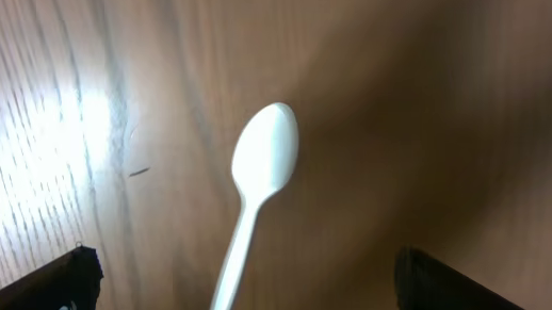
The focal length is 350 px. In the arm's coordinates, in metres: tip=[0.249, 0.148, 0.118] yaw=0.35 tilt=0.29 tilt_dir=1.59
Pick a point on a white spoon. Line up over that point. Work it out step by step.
White spoon: pixel (265, 152)
Spot straight below the gripper: (223, 159)
Error right in the picture ~ 0.027 m
Error up in the picture ~ 0.005 m
Picture right, in the arm's axes = (cos(yaw), sin(yaw)) = (cos(0.35), sin(0.35)) = (0.939, 0.343)
Picture up, in the arm's axes = (-sin(yaw), cos(yaw)) = (-0.343, 0.939)
Move = error right * picture right + error up * picture up = 0.027 * (0.939, 0.343) + 0.005 * (-0.343, 0.939) = (0.024, 0.014) m
New position = tip + move = (0.249, 0.148) + (0.024, 0.014) = (0.273, 0.162) m
Distance to move = sqrt(0.024**2 + 0.014**2) = 0.028 m
Lined up already (within 0.02 m)? 0.028 >= 0.02, so no
